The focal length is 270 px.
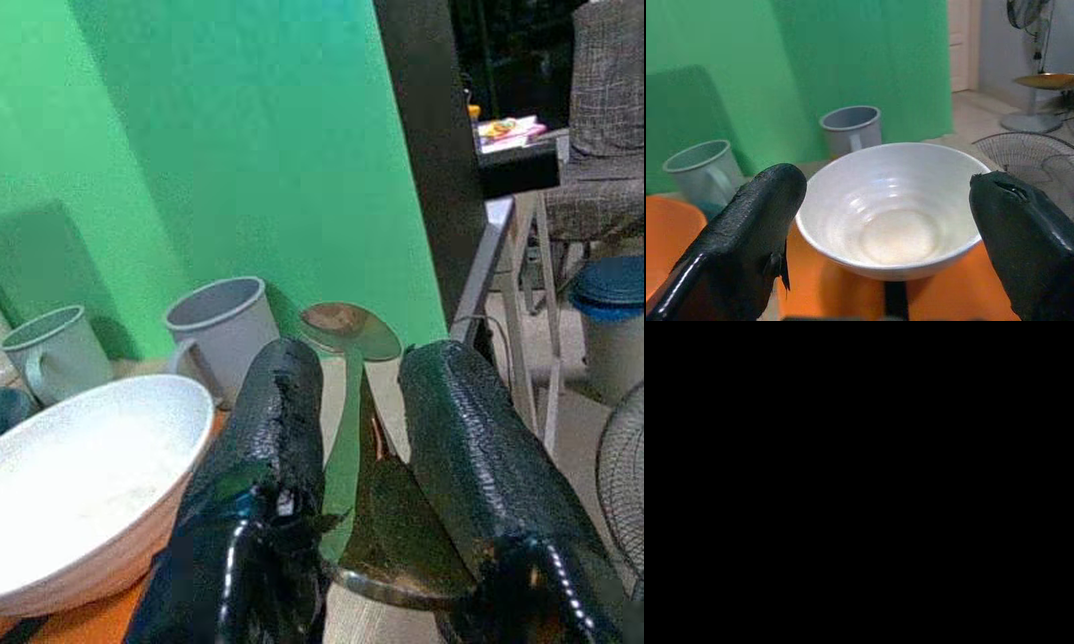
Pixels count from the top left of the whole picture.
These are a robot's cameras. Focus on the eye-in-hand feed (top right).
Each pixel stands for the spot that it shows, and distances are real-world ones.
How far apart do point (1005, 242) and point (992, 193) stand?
1.5cm

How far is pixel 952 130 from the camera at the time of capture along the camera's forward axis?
1.438ft

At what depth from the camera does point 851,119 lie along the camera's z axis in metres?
0.401

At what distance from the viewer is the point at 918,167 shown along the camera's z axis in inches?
10.69

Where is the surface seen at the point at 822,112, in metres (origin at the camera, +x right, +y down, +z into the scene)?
(-0.057, -0.074, 0.406)

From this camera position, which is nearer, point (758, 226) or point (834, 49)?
point (758, 226)

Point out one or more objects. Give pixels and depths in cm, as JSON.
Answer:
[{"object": "bowl", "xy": [894, 208], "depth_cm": 27.5}]

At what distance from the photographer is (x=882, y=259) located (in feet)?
0.734

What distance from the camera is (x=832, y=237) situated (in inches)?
9.06

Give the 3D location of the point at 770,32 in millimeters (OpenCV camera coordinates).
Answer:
(-118, -168, 355)

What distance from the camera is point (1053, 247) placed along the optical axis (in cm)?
6.0

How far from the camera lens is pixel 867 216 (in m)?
0.270

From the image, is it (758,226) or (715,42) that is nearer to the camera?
(758,226)

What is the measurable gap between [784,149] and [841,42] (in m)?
0.178

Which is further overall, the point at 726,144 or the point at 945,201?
the point at 726,144

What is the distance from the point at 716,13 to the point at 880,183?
293mm

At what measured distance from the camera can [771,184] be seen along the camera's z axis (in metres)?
0.076

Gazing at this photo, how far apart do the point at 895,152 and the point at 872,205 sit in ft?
0.196
